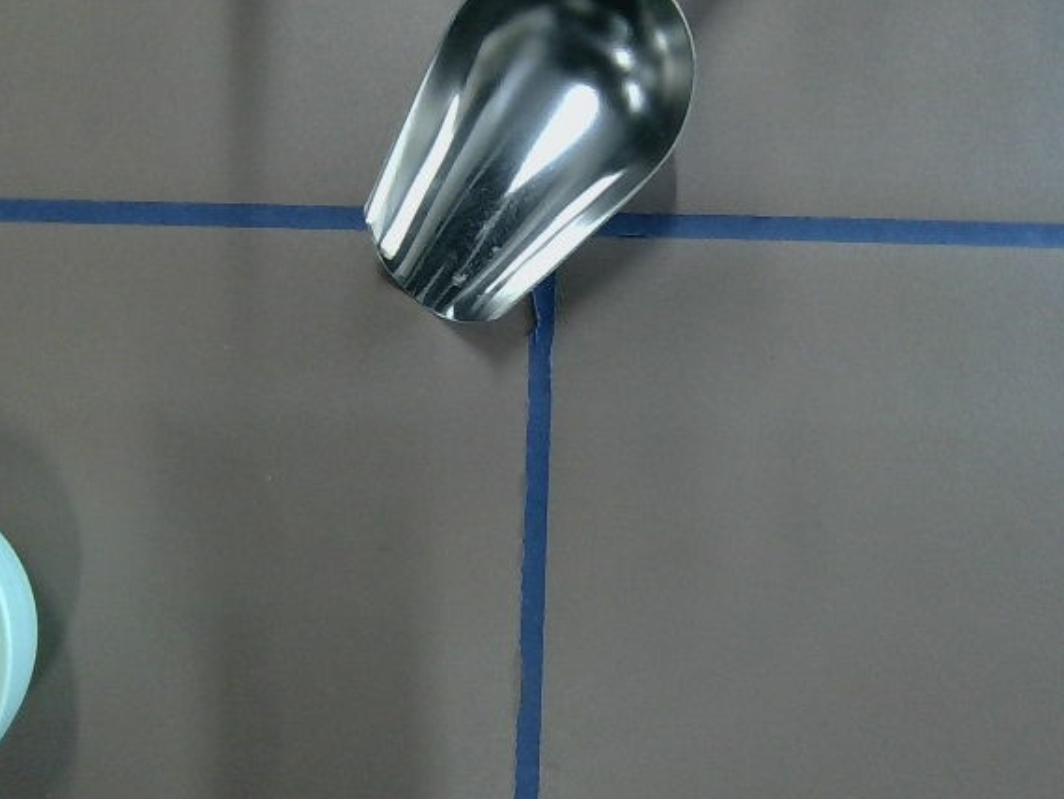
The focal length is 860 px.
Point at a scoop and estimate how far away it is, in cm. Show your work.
Pixel: (553, 101)
Edges: (428, 74), (643, 182)
Apparent size = √((643 - 428)² + (182 - 74)²) = 241 px
True size ≈ 9.3 cm
Distance = focal length · true size / apparent size = 860 · 9.3 / 241 = 33.2 cm
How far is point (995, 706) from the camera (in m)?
0.351
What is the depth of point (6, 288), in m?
0.370
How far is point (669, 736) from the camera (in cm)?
35.5
